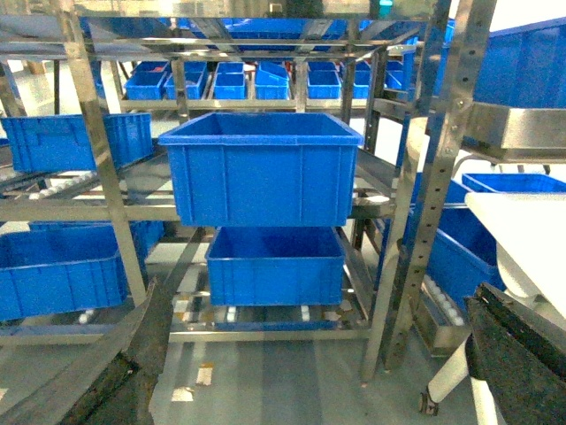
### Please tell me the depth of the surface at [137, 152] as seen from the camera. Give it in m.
1.292 meters

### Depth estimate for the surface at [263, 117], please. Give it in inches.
40.2 inches

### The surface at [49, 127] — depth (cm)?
103.6 centimeters

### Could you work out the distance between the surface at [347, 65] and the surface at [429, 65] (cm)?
68.5 centimeters

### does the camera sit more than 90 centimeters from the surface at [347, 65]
Yes

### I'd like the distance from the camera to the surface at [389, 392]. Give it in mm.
1145 millimeters

